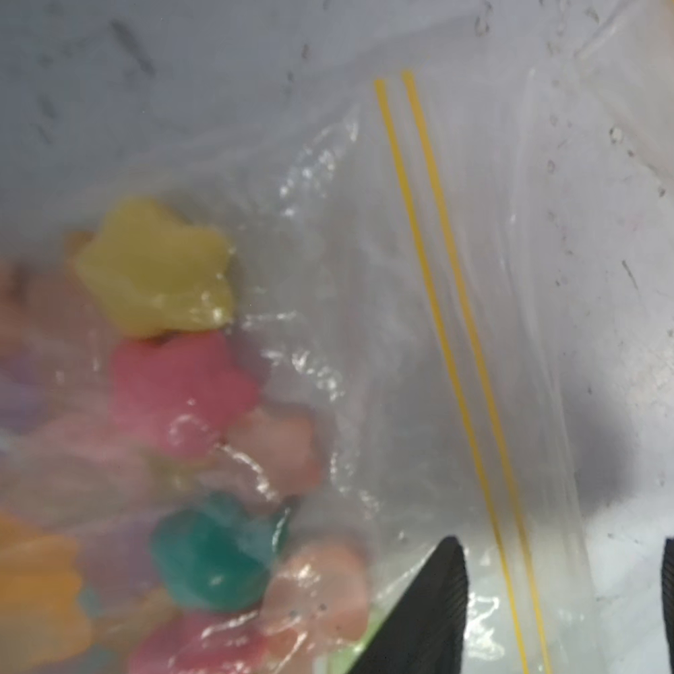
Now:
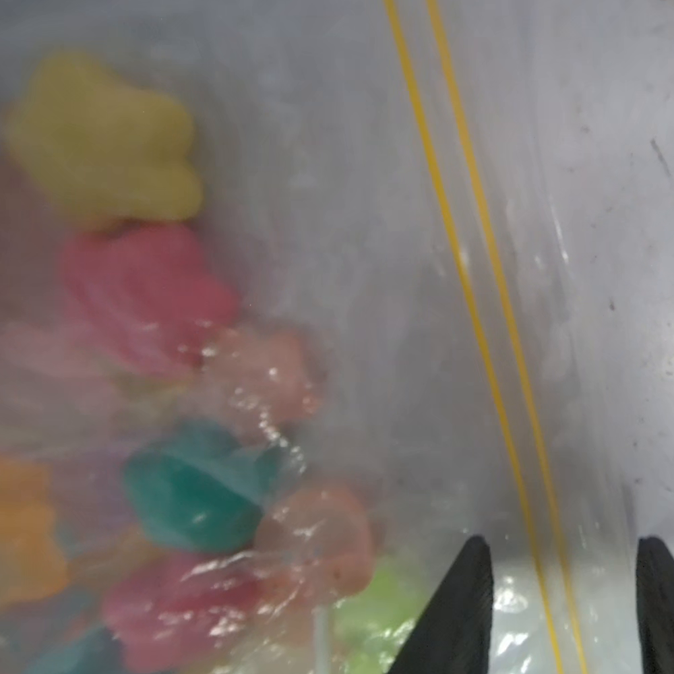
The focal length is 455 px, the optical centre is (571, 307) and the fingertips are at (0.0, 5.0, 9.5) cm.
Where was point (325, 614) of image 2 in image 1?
[324, 664]
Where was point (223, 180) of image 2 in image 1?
[251, 294]
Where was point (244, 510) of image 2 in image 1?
[256, 572]
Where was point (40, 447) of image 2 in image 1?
[77, 522]
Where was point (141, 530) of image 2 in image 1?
[165, 593]
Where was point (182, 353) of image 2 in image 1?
[210, 437]
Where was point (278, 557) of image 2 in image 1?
[284, 614]
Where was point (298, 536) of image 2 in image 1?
[303, 594]
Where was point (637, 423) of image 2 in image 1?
[610, 486]
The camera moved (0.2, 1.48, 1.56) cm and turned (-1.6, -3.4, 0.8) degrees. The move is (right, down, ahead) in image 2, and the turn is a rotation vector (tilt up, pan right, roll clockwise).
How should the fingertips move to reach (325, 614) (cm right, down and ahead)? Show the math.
Match in image 1: (324, 664)
Lens distortion: small
With the camera's turn undone = (324, 664) rotated by (1.6, 3.4, -0.8) degrees = (367, 637)
Parallax in x = 367 − 325 = 42 px
Pixels from centre = 367 − 571 = -204 px
Depth = (focal length × move right − pixels from centre × move ahead) ÷ parallax = (455 × 0.2 − (-204) × 1.56) ÷ 42 = (91 − (-318.24)) ÷ 42 = 409.24 ÷ 42 = 9.7 cm
Right of the camera ≈ -5.3 cm
Down from the camera ≈ 6.2 cm
From the fingertips = (right, down, depth) − fingertips = (-5.3, 6.2, 9.7) − (0.0, 5.0, 9.5) = (-5.3, 1.2, 0.2) cm
Between the fingers? no
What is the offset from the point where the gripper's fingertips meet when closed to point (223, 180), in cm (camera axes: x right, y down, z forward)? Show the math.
Match in image 1: (251, 294)
Lens distortion: small
With the camera's turn undone = (251, 294) rotated by (1.6, 3.4, -0.8) degrees = (289, 286)
Parallax in y = 286 − 180 = 106 px
Pixels from centre = 286 − 307 = -21 px
Depth = (focal length × move down − pixels from centre × move ahead) ÷ parallax = (455 × 1.48 − (-21) × 1.56) ÷ 106 = (673.4 − (-32.76)) ÷ 106 = 706.16 ÷ 106 = 6.7 cm
Right of the camera ≈ -5.1 cm
Down from the camera ≈ -1.7 cm
From the fingertips = (right, down, depth) − fingertips = (-5.1, -1.7, 6.7) − (0.0, 5.0, 9.5) = (-5.1, -6.7, -2.8) cm
Between the fingers? no
